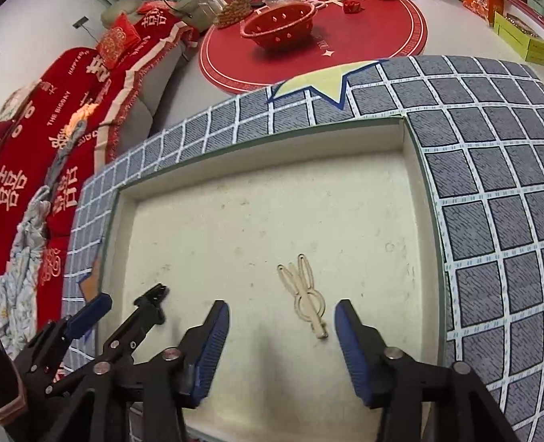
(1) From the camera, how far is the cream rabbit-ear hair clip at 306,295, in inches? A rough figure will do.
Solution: 6
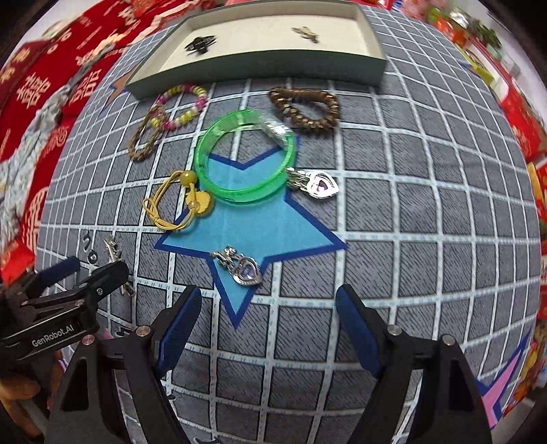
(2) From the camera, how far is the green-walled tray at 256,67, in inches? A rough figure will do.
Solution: 6
